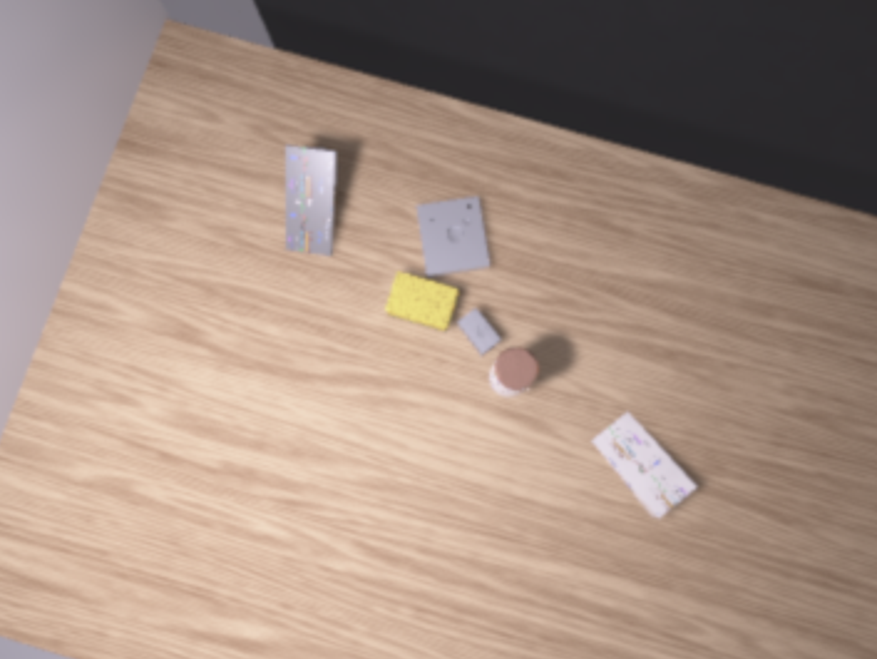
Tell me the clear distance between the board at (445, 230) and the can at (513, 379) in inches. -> 6.2
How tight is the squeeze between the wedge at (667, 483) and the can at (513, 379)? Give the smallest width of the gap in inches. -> 5.4
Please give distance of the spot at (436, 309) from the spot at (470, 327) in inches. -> 2.5
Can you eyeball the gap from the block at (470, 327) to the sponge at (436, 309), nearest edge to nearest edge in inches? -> 0.5
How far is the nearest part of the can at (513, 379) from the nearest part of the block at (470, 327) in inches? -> 0.9
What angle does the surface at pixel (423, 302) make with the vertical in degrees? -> 90
